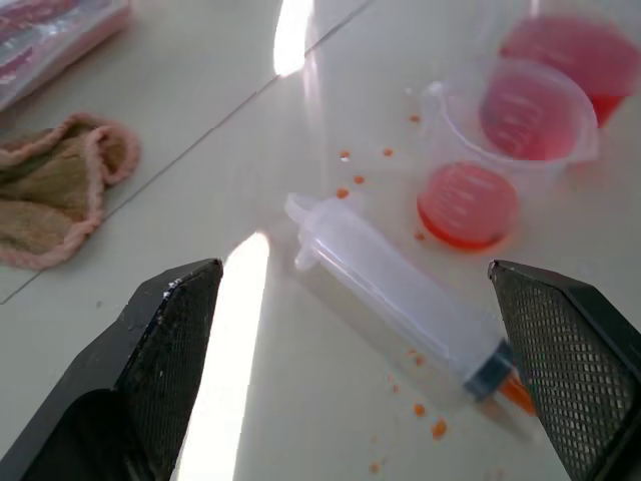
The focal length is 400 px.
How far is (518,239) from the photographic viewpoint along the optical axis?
0.26 metres

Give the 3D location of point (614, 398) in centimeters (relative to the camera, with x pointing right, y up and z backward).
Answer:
(4.6, -2.4, -6.1)

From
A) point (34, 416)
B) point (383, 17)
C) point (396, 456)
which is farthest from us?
point (383, 17)

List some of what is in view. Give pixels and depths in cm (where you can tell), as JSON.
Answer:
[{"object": "towel", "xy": [50, 195], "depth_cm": 27.4}, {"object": "beaker", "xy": [571, 59]}]

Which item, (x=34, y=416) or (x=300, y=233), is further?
(x=300, y=233)

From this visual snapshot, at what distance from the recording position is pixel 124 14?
0.35 m

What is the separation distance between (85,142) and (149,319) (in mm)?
270

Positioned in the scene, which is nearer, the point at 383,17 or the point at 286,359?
the point at 286,359

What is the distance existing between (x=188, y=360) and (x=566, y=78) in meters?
0.23

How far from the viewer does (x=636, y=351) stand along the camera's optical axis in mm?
61

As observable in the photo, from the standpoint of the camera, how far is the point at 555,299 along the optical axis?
75 millimetres

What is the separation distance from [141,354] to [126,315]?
11mm

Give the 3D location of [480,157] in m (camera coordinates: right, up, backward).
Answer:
(0.077, 0.042, -0.190)

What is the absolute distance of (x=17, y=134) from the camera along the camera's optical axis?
0.31m

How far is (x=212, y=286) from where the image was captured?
0.308ft

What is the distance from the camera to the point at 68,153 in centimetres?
28.1

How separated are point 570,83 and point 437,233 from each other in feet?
0.36

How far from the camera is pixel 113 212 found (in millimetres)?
277
